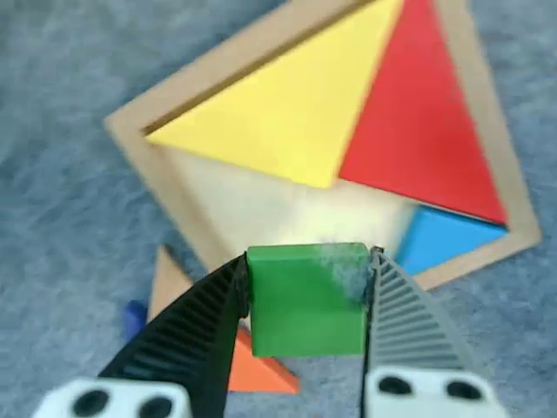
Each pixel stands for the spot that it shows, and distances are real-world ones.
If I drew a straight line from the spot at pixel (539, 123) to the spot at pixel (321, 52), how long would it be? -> About 0.084m, straight-line.
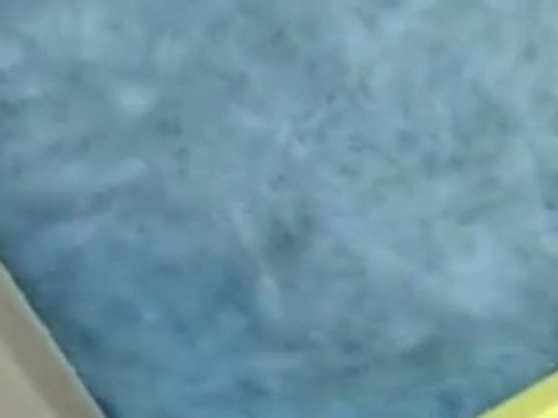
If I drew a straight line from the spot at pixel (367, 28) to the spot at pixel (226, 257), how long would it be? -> About 0.031m, straight-line.
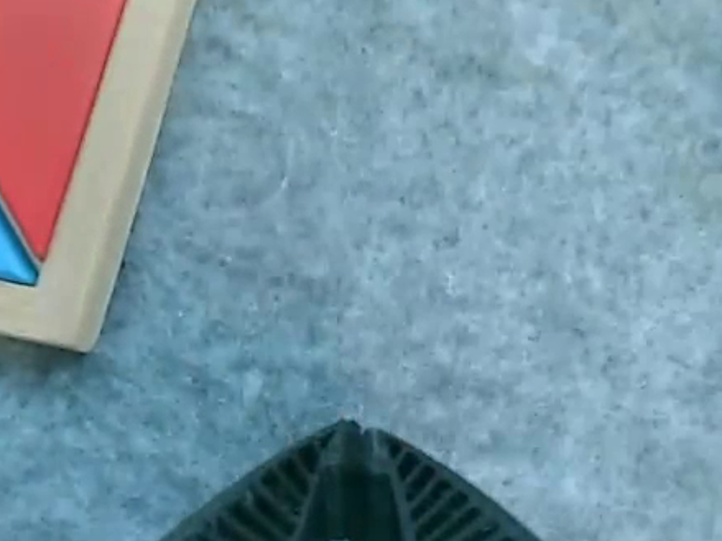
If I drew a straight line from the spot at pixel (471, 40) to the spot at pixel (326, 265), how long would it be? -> About 0.057m, straight-line.
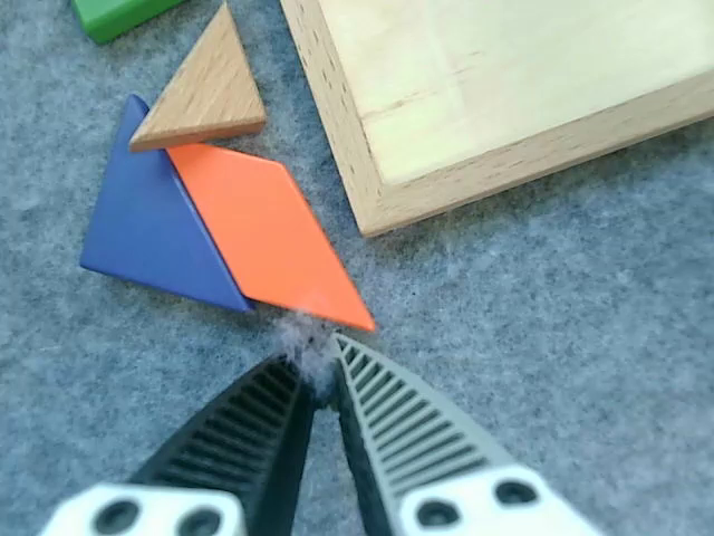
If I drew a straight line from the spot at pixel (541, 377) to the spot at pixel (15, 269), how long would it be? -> About 0.147m, straight-line.
